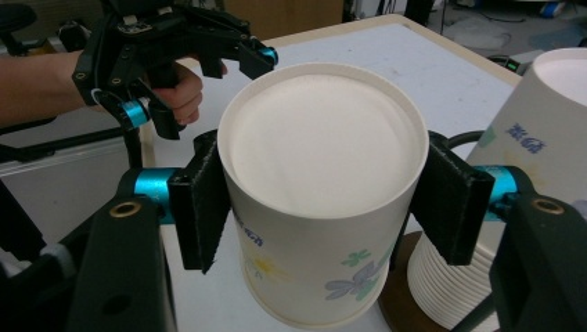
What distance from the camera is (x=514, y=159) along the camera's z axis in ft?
0.406

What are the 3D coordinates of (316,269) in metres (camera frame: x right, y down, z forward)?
(0.007, 0.030, 0.086)

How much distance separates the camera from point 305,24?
2.020 meters

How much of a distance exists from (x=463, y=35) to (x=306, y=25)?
1172 mm

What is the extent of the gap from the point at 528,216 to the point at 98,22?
26.3 centimetres

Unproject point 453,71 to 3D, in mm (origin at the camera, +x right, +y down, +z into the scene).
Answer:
(258, -152, 481)

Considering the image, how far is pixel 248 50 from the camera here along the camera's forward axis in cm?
21.8

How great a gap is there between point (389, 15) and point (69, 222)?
4.077 feet

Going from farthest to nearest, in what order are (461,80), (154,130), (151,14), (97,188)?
(97,188), (461,80), (154,130), (151,14)

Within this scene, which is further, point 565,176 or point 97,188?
point 97,188

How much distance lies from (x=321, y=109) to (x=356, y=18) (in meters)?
2.259

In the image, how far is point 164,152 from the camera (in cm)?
37.4

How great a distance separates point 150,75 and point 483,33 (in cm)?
263.7

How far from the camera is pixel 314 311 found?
0.343 feet

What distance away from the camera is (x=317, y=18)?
201.6 centimetres

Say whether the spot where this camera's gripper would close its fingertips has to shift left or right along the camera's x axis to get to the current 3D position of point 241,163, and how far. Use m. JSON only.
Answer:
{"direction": "left", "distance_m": 0.023}

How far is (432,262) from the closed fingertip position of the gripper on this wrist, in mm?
121

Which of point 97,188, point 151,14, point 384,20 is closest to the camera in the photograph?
point 151,14

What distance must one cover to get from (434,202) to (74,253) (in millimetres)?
92

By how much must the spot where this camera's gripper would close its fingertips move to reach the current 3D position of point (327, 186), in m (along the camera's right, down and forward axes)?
(0.000, -0.001, -0.033)

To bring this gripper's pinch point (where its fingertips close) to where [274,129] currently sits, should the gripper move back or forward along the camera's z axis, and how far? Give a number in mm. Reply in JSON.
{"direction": "back", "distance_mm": 23}

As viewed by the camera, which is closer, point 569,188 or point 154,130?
point 569,188

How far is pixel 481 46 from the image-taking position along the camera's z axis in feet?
6.774

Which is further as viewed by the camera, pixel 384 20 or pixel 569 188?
pixel 384 20

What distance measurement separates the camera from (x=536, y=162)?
11.6cm

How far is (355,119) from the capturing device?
0.091 metres

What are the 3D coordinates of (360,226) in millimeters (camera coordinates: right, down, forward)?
(17, 15, 75)
